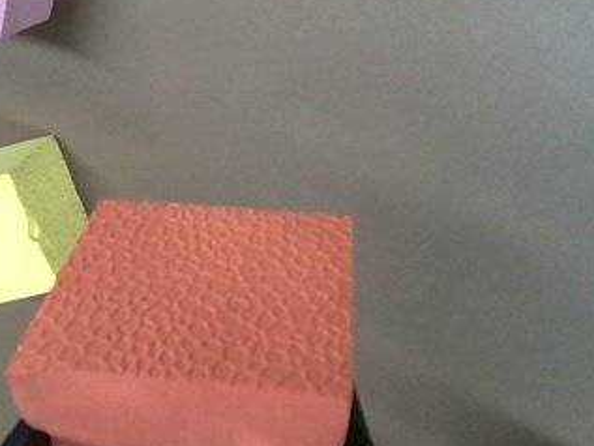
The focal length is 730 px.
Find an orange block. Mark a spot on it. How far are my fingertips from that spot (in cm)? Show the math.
Where the fingertips would meet: pixel (200, 436), depth ≈ 16.4 cm
Orange block: pixel (184, 360), depth ≈ 11.8 cm
Ahead = object depth - fingertip depth = 11.8 - 16.4 = -4.6 cm
Right of the fingertips ≈ 0.0 cm
Down from the fingertips ≈ -3.0 cm
Distance = sqrt(ahead^2 + right^2 + down^2) = sqrt((-4.6)^2 + 0.0^2 + (-3.0)^2) = 5.5 cm
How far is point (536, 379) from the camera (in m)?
0.391
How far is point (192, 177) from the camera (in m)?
0.370
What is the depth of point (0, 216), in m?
0.320
